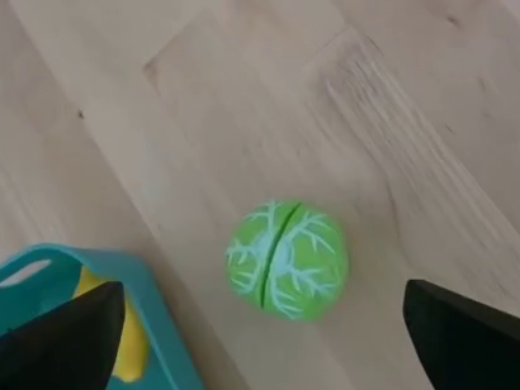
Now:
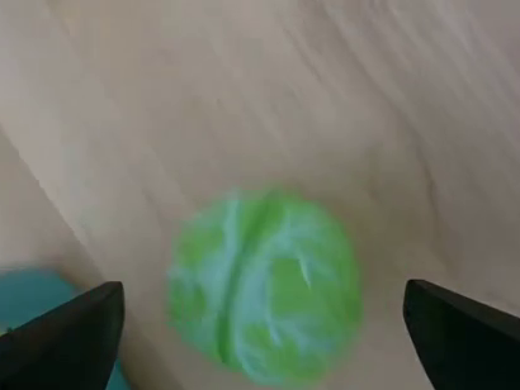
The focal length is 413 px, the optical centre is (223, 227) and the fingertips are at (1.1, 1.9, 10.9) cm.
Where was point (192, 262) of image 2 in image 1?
[244, 240]
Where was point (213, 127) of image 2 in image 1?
[255, 162]
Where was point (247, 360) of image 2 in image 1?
[277, 298]
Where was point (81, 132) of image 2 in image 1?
[163, 161]
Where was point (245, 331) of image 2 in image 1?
[277, 280]
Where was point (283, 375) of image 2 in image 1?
[299, 309]
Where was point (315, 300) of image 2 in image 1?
[321, 261]
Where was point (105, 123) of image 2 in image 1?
[181, 156]
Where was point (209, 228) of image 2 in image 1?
[257, 218]
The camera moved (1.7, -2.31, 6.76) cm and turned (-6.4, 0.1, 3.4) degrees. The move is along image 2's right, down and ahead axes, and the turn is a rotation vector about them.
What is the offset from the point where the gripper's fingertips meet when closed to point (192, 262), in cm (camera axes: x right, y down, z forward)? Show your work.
Same point in image 1: (244, 240)
Lens distortion: small
Corrected for the turn = (244, 240) rotated by (6.4, -0.1, -3.4) degrees = (243, 193)
Shift in y = 193 - 262 = -69 px
Pixels from centre = 193 - 227 = -34 px
Depth = (focal length * move down - pixels from centre * move ahead) / shift = (413 * (-2.31) - (-34) * 6.76) / (-69) = (-954.03 - (-229.84)) / (-69) = -724.19 / (-69) = 10.5 cm
Right of the camera = (x - centre x) * depth / focal length = (192 - 223) * 10.5 / 413 = -0.8 cm
Down from the camera = (y - centre y) * depth / focal length = (262 - 227) * 10.5 / 413 = 0.9 cm
From the fingertips = (right, down, depth) - fingertips = (-0.8, 0.9, 10.5) - (1.1, 1.9, 10.9) = (-1.9, -1.0, -0.4) cm
If I closed now, would that point be between the fingertips? maybe
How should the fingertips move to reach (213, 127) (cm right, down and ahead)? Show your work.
Same point in image 1: (255, 162)
Lens distortion: small
Corrected for the turn = (255, 162) rotated by (6.4, -0.1, -3.4) degrees = (250, 112)
Shift in x = 250 - 213 = 37 px
Pixels from centre = 250 - 223 = 27 px
Depth = (focal length * move right - pixels from centre * move ahead) / shift = (413 * 1.7 - 27 * 6.76) / 37 = (702.1 - 182.52) / 37 = 519.58 / 37 = 14.0 cm
Right of the camera = (x - centre x) * depth / focal length = (213 - 223) * 14.0 / 413 = -0.3 cm
Down from the camera = (y - centre y) * depth / focal length = (127 - 227) * 14.0 / 413 = -3.4 cm
From the fingertips = (right, down, depth) - fingertips = (-0.3, -3.4, 14.0) - (1.1, 1.9, 10.9) = (-1.4, -5.3, 3.1) cm
If I closed now, would that point be between the fingertips? no
